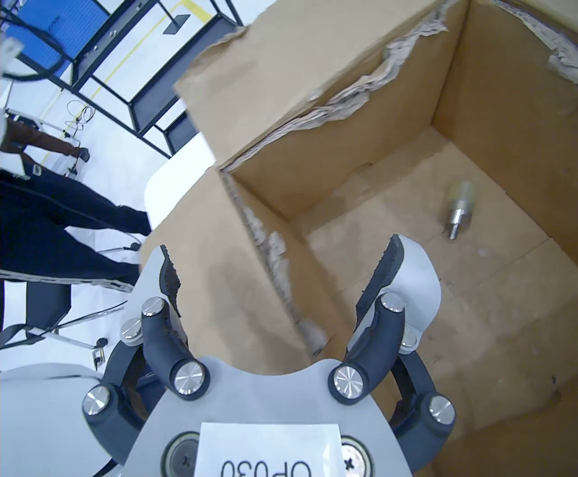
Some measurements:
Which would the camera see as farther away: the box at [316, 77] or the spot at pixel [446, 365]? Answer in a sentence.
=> Of the box at [316, 77] and the spot at pixel [446, 365], the one sitting further away is the spot at pixel [446, 365].
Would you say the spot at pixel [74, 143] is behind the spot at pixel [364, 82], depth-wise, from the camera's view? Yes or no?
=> Yes.
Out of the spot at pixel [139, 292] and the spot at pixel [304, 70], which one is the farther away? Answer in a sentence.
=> Depth comparison of the spot at pixel [139, 292] and the spot at pixel [304, 70]: the farther is the spot at pixel [304, 70].
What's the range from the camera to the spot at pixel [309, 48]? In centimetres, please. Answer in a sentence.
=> In this image, the depth of the spot at pixel [309, 48] is roughly 16.6 centimeters.
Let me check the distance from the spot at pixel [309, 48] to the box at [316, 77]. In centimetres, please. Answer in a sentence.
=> Measured in 3D, the distance from the spot at pixel [309, 48] to the box at [316, 77] is 3.1 centimeters.
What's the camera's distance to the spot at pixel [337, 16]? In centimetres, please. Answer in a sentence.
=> The estimated depth of the spot at pixel [337, 16] from the camera is 16.1 centimeters.
